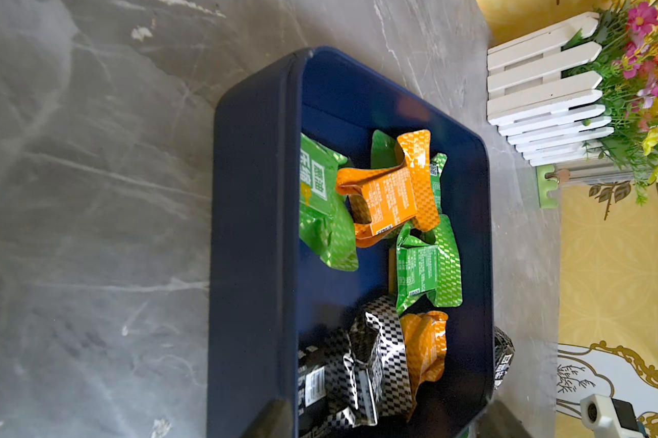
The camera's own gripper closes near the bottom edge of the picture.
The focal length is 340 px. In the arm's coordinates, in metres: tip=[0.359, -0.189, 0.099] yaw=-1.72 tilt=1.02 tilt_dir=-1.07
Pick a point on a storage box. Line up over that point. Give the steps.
Storage box: pixel (283, 300)
Where the gripper would land: (263, 375)
Gap right in the picture ~ -0.001 m
Gap up in the picture ~ 0.027 m
Picture right, in the arm's axes = (cos(yaw), sin(yaw)) = (cos(-1.72), sin(-1.72)) = (-0.149, -0.989)
Picture up, in the arm's axes = (-sin(yaw), cos(yaw)) = (0.989, -0.149)
Move = gap right * picture right + gap up * picture up = -0.001 * (-0.149, -0.989) + 0.027 * (0.989, -0.149) = (0.027, -0.003) m
New position = tip + move = (0.359, -0.189) + (0.027, -0.003) = (0.386, -0.192) m
Distance to move = sqrt(0.027**2 + (-0.003)**2) = 0.027 m
Lined up before moving (within 0.02 m)? 0.027 >= 0.02, so no
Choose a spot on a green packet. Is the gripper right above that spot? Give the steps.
Green packet: pixel (327, 234)
Where the gripper would land: (263, 375)
Gap right in the picture ~ 0.053 m
Gap up in the picture ~ 0.053 m
Picture right, in the arm's axes = (cos(yaw), sin(yaw)) = (cos(-1.72), sin(-1.72)) = (-0.149, -0.989)
Picture up, in the arm's axes = (-sin(yaw), cos(yaw)) = (0.989, -0.149)
Move = gap right * picture right + gap up * picture up = 0.053 * (-0.149, -0.989) + 0.053 * (0.989, -0.149) = (0.045, -0.060) m
New position = tip + move = (0.359, -0.189) + (0.045, -0.060) = (0.404, -0.249) m
Distance to move = sqrt(0.045**2 + (-0.060)**2) = 0.075 m
Lined up (within 0.02 m)? 0.075 >= 0.02, so no
